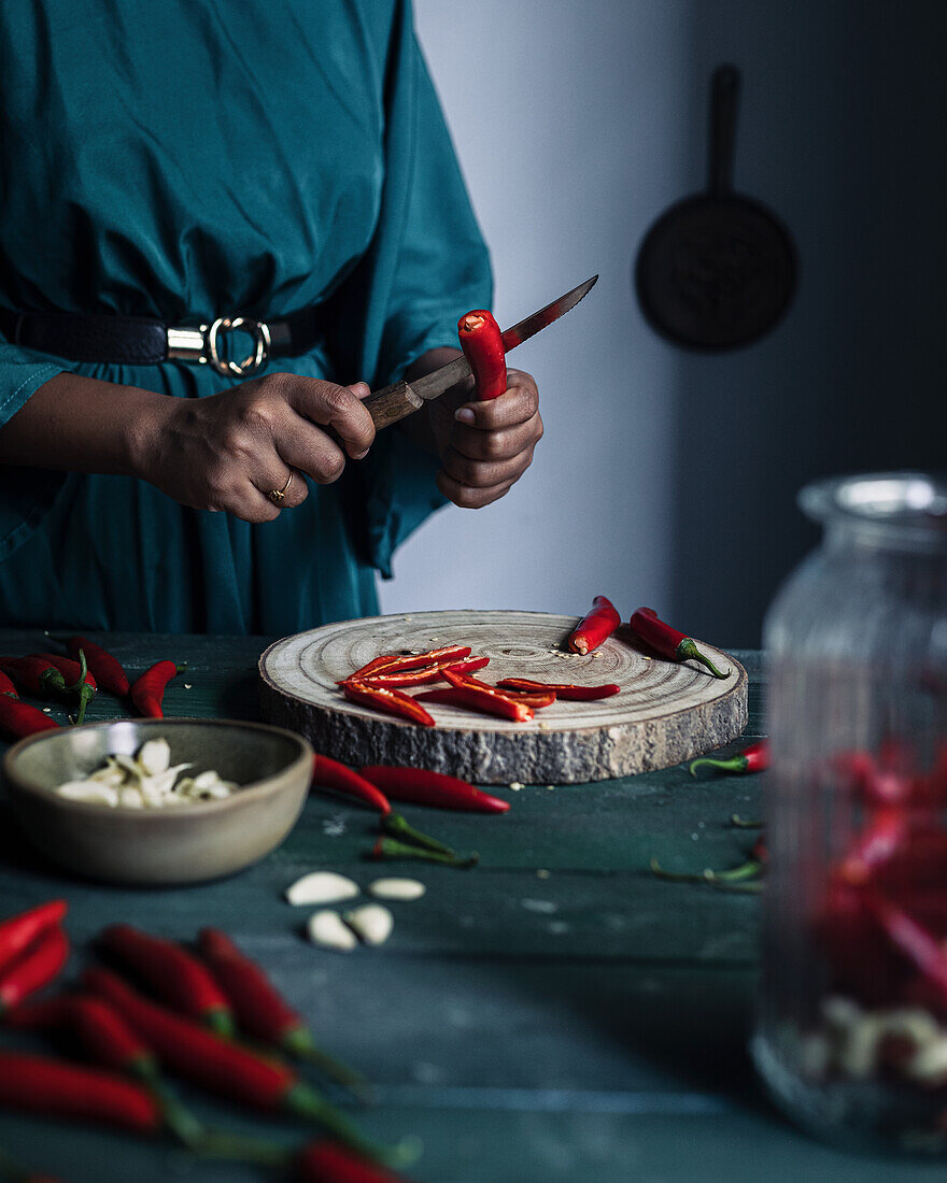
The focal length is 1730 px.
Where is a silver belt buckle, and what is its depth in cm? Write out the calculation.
Location: (212, 341)
Endpoints: (168, 344), (270, 343)
Span in pixels = √((270 − 168)² + (344 − 343)²) = 102 px
Real span ≈ 6.9 cm
Distance = focal length × real span / span in pixels = 1730 × 6.9 / 102 = 117.0 cm
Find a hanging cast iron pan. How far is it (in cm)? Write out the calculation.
Location: (715, 251)
Endpoints: (708, 347), (730, 67)
Span in pixels = √((730 − 708)² + (347 − 67)²) = 281 px
Real span ≈ 32.1 cm
Distance = focal length × real span / span in pixels = 1730 × 32.1 / 281 = 197.6 cm
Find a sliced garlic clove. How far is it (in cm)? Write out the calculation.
Location: (321, 888)
Endpoints: (286, 891), (357, 886)
Span in pixels = √((357 − 286)² + (891 − 886)²) = 71 px
Real span ≈ 3.0 cm
Distance = focal length × real span / span in pixels = 1730 × 3.0 / 71 = 73.1 cm
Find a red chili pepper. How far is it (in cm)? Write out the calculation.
Location: (221, 1060)
Endpoints: (83, 980), (377, 1152)
Span in pixels = √((377 − 83)² + (1152 − 980)²) = 341 px
Real span ≈ 12.0 cm
Distance = focal length × real span / span in pixels = 1730 × 12.0 / 341 = 60.9 cm
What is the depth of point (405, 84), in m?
1.275
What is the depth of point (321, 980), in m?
0.680
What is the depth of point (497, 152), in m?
1.952
